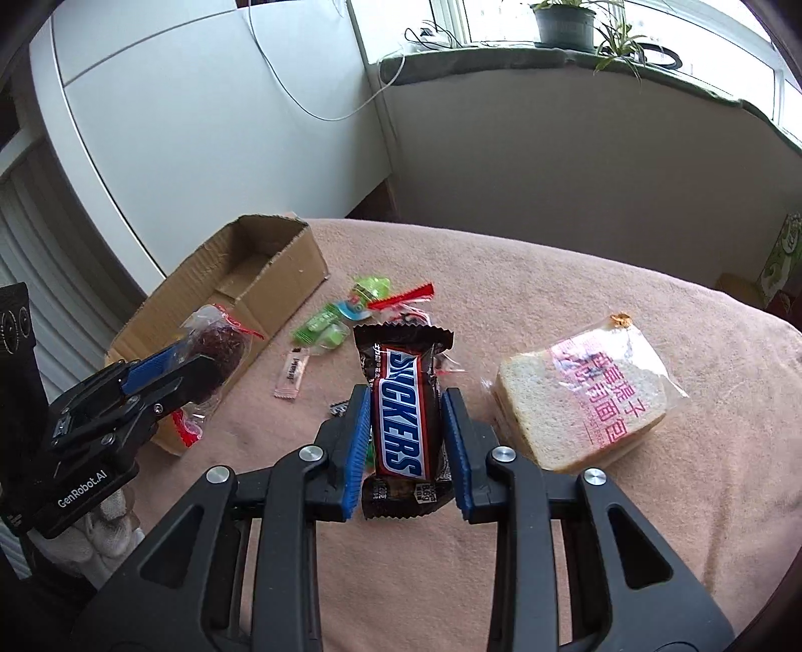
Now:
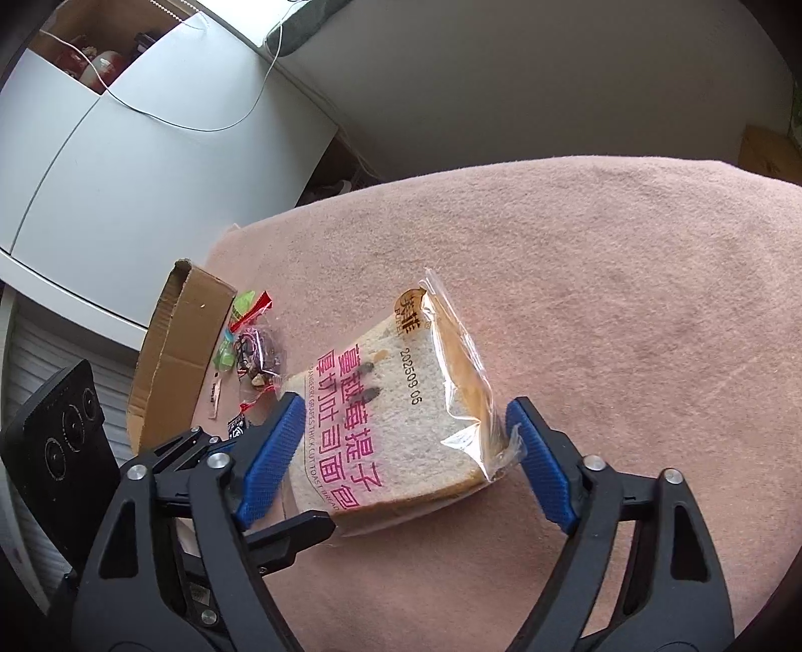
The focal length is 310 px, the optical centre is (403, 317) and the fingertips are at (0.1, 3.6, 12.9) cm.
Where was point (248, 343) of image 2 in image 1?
[418, 322]
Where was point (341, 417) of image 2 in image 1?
[601, 377]
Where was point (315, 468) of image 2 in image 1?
[591, 413]
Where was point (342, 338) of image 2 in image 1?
[520, 342]
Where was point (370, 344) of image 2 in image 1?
[602, 338]
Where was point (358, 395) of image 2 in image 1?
[606, 365]
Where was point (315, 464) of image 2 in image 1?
[590, 410]
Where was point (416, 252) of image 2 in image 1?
[574, 298]
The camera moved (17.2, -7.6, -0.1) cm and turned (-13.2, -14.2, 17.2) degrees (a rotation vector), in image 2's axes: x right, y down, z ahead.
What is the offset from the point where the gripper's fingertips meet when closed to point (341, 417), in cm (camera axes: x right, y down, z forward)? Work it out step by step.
Match in image 1: (601, 377)
Lens distortion: too large to triangulate
Depth by eye ≈ 11.7 cm
Right of the camera ≈ -2.5 cm
Down from the camera ≈ 4.0 cm
Offset = (right, down, depth) - fingertips = (-2.5, 4.0, 11.7) - (0.1, 3.6, 12.9) = (-2.6, 0.4, -1.2) cm
Would closing now pinch that exact spot? maybe
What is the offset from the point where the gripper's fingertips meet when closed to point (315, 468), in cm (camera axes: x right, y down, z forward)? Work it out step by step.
Match in image 1: (591, 413)
Lens distortion: too large to triangulate
Depth by eye ≈ 11.2 cm
Right of the camera ≈ -3.6 cm
Down from the camera ≈ 6.2 cm
Offset = (right, down, depth) - fingertips = (-3.6, 6.2, 11.2) - (0.1, 3.6, 12.9) = (-3.7, 2.6, -1.7) cm
Would closing now pinch that exact spot? no
